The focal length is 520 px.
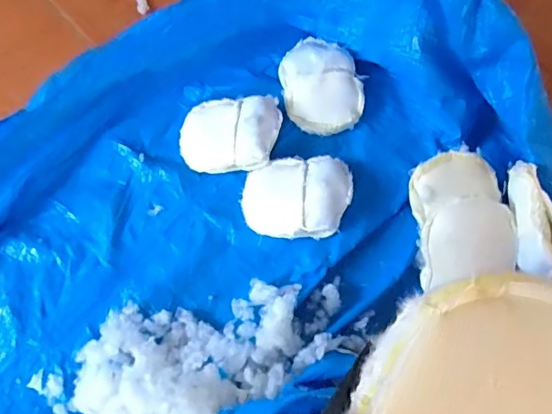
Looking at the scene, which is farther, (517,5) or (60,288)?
(517,5)

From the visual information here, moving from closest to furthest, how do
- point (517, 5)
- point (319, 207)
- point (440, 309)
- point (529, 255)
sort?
point (440, 309) → point (529, 255) → point (319, 207) → point (517, 5)

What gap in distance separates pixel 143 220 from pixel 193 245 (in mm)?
105

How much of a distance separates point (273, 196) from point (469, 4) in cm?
43.7

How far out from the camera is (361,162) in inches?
35.77

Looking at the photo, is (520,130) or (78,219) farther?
(78,219)

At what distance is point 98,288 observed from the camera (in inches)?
34.21

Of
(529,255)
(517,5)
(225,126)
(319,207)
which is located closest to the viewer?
(529,255)

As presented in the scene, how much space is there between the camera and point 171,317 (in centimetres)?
82.3

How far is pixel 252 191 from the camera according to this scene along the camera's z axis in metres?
0.883

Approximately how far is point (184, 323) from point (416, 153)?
0.481 m

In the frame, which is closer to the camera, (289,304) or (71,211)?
(289,304)

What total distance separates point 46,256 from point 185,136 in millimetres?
309

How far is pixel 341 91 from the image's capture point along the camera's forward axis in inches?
35.80

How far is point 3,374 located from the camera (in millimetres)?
838

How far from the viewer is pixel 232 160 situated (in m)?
0.898

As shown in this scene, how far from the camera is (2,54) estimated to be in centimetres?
103.5

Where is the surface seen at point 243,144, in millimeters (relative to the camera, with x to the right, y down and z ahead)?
(-53, -106, 884)

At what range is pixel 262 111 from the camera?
2.892ft

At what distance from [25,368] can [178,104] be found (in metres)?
0.506

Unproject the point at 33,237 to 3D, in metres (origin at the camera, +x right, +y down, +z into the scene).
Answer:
(-0.410, 0.051, 0.922)

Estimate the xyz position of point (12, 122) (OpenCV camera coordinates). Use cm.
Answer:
(-44.6, -14.3, 91.9)

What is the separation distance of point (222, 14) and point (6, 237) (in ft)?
1.776
